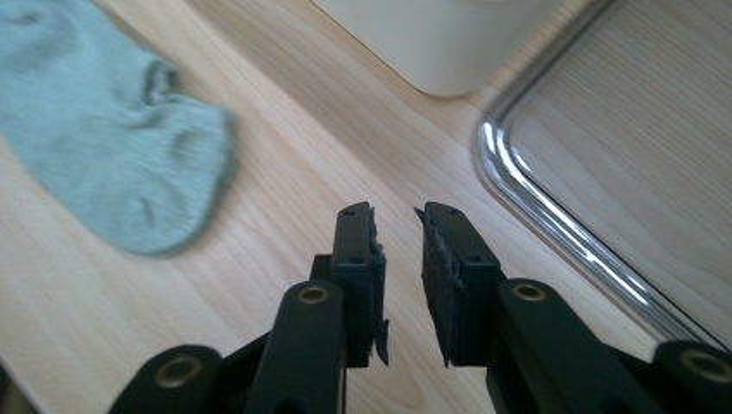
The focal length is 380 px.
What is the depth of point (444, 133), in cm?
17.5
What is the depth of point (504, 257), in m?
0.164
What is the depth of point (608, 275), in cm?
16.1
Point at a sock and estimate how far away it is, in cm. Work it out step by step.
Pixel: (118, 142)
Endpoints: (42, 183), (153, 53)
Size in the image = √((153 - 42)² + (183 - 53)²) = 171 px
Physical size ≈ 8.4 cm
Depth = focal length × physical size / size in the image = 380 × 8.4 / 171 = 18.7 cm
